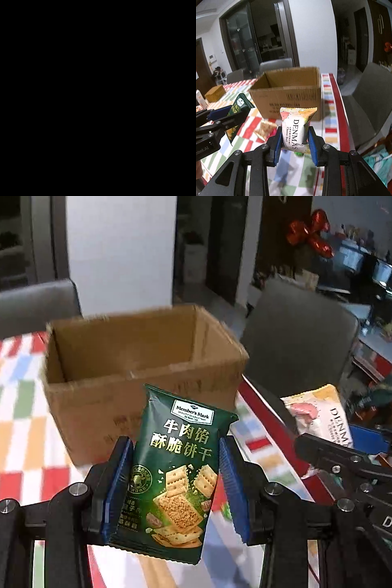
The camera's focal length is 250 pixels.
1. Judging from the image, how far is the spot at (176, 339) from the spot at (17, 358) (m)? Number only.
0.400
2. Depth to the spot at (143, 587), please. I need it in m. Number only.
0.203
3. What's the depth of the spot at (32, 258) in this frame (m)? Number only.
1.146
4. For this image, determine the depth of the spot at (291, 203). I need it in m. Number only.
1.840
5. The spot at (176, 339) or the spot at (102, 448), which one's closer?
spot at (102, 448)
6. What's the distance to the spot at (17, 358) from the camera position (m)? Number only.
0.480
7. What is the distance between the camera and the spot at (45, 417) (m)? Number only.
0.364
